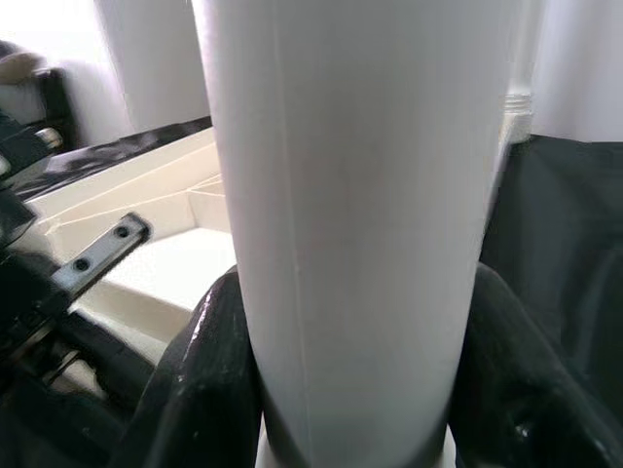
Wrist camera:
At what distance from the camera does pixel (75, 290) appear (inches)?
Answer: 5
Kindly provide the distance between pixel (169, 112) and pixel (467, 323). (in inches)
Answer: 35
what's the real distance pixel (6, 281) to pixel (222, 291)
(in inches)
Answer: 4
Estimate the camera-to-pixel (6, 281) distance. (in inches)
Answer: 5
